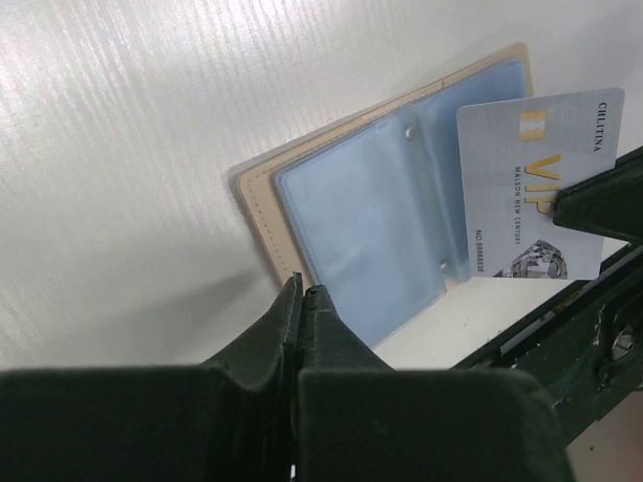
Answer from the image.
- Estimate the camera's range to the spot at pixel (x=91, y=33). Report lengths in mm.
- Roughly 123 millimetres.
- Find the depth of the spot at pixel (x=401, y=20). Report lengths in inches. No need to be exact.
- Roughly 7 inches.
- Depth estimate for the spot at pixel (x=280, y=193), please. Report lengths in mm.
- Roughly 155 millimetres.
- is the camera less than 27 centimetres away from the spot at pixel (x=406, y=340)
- Yes.
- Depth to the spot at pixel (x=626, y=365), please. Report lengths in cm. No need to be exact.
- Roughly 33 centimetres.
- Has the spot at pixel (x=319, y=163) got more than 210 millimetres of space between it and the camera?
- No.
